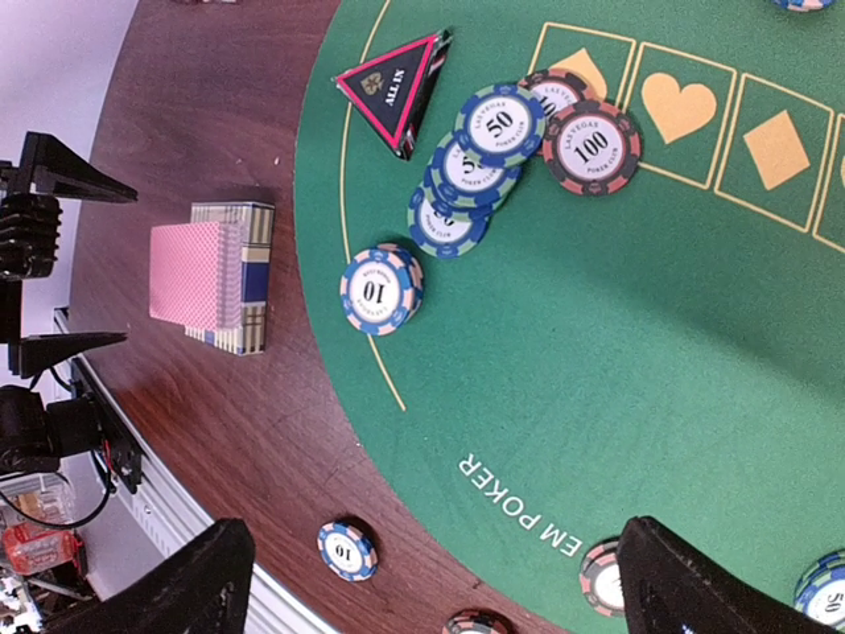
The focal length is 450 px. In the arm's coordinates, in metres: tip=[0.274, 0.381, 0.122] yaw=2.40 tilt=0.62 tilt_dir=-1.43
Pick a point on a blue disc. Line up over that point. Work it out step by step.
Blue disc: pixel (499, 126)
Where the gripper would land: (554, 432)
Gap right in the image ~ -0.016 m
Gap up in the image ~ 0.130 m
Image right, in the arm's axes = (cos(yaw), sin(yaw)) = (cos(2.40), sin(2.40)) = (-0.737, 0.675)
Image up, in the arm's axes = (-sin(yaw), cos(yaw)) = (-0.675, -0.737)
Move = gap right * image right + gap up * image up = -0.016 * (-0.737, 0.675) + 0.130 * (-0.675, -0.737) = (-0.076, -0.107) m
Target = tip + move = (0.274, 0.381) + (-0.076, -0.107) = (0.198, 0.274) m
Distance to move = sqrt((-0.076)**2 + (-0.107)**2) = 0.131 m
Lined up before the move (within 0.02 m)? 0.131 >= 0.02, so no
